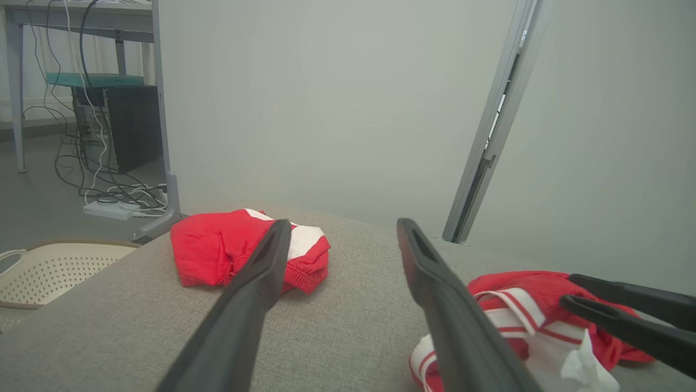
The garment at pixel (511, 310) appears at a camera distance of 18.6cm.
The range from the camera to the point at (532, 204) is 69.6cm.
For the point at (68, 122) versus the point at (175, 379), closer to the camera is the point at (175, 379).
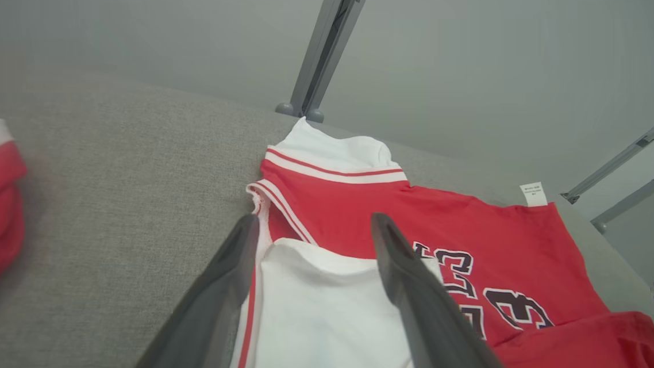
The garment at pixel (469, 229) appears at a camera distance of 30.4cm.
The range from the camera to the point at (281, 249) is 18.1cm.
For the point at (503, 288) versus the point at (73, 137), closer to the camera is the point at (73, 137).
